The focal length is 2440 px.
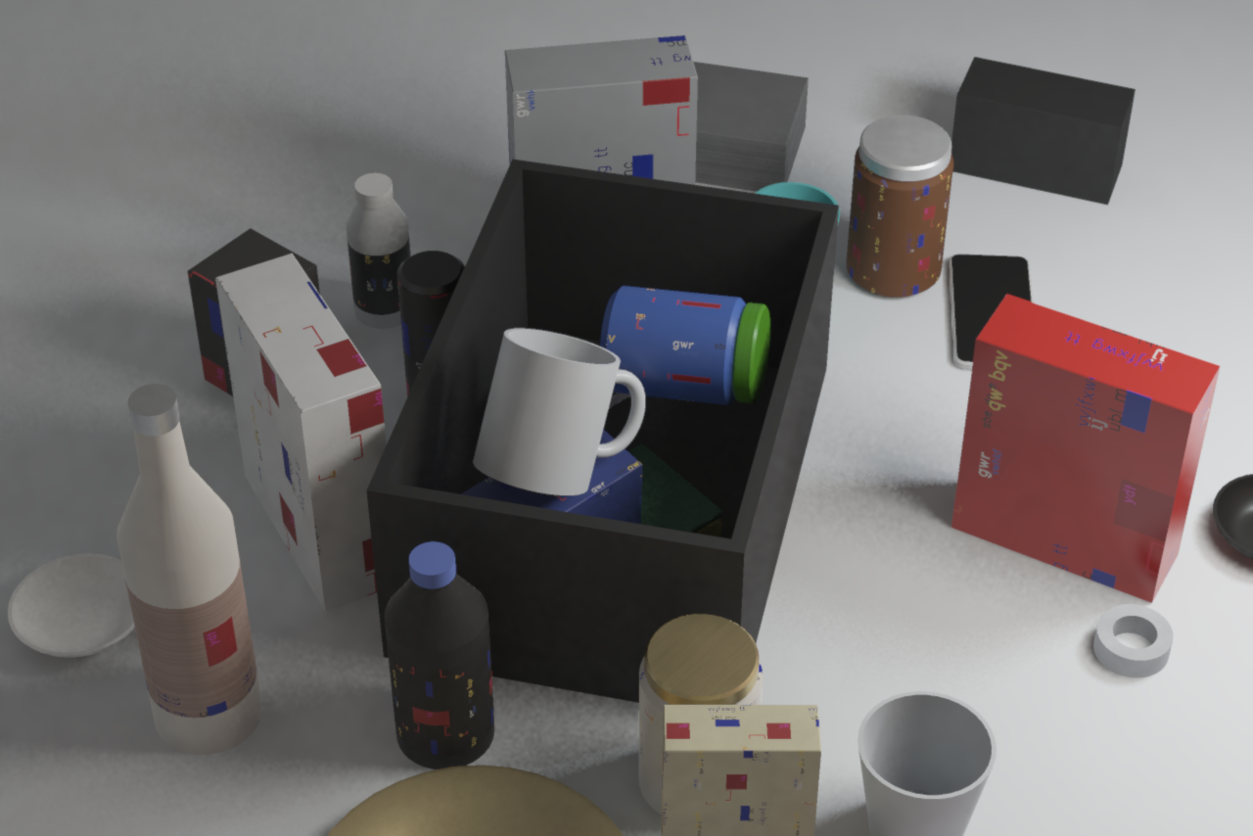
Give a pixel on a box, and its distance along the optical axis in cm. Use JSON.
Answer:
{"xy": [1081, 445], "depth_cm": 174.0}

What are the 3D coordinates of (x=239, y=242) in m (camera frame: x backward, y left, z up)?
(-1.928, 0.306, 0.139)

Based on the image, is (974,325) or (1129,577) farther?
(974,325)

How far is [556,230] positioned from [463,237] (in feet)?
0.636

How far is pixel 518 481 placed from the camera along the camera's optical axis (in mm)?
1683

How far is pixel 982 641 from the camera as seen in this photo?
69.87 inches

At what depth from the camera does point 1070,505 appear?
178.2cm

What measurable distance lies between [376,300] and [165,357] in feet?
0.587

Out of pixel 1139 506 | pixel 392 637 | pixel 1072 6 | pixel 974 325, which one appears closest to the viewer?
pixel 392 637

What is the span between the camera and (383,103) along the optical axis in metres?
2.261

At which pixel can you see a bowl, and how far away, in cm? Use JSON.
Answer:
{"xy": [72, 606], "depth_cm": 179.5}

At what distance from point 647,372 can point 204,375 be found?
1.393ft

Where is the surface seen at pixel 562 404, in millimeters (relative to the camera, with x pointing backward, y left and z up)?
(-1671, 44, 9)

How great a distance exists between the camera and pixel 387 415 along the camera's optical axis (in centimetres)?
195.1

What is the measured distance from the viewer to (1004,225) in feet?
6.983

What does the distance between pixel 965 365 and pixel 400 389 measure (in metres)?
0.460

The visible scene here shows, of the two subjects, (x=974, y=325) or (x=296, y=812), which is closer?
(x=296, y=812)

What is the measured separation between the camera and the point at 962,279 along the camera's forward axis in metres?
2.062

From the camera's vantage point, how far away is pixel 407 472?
1.706 metres
